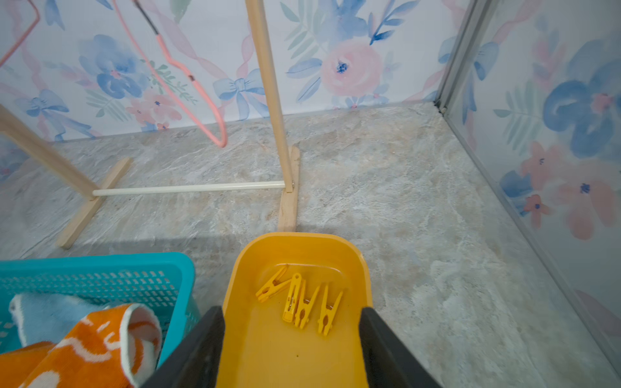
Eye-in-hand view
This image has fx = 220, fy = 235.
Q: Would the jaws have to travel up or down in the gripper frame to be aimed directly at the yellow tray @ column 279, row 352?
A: down
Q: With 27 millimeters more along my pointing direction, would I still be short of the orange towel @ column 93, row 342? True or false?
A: true
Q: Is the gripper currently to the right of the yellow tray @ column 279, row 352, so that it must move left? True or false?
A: true
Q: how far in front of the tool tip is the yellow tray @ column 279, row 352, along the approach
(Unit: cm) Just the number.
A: 9.6
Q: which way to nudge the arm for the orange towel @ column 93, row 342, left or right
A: left
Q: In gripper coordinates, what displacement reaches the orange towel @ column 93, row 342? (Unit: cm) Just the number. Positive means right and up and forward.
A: -20.0, -13.0, 6.6
